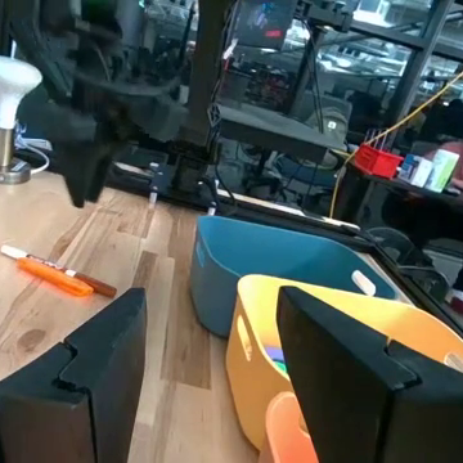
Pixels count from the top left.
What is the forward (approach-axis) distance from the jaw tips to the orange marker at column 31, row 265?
approximately 29.9 centimetres
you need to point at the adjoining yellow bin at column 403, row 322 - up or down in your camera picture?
down
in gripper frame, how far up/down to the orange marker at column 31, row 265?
12.9 centimetres down
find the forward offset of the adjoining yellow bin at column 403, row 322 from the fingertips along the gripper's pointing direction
approximately 24.2 centimetres
